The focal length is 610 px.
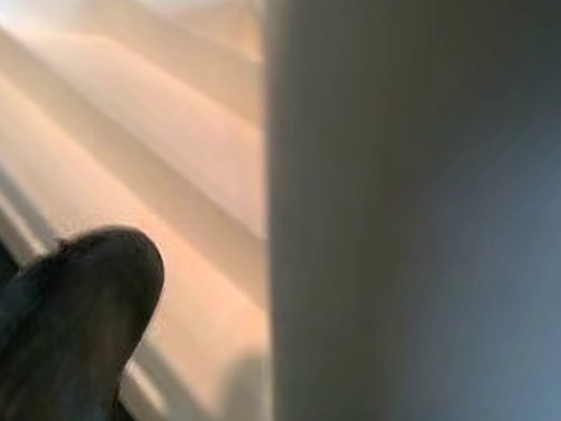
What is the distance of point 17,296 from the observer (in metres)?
0.073

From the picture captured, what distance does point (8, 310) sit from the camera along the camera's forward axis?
70 millimetres

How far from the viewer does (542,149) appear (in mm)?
62

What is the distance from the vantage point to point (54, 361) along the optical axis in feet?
0.222

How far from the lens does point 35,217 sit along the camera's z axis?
188 mm

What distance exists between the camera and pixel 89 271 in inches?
3.17

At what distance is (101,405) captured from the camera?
78 millimetres
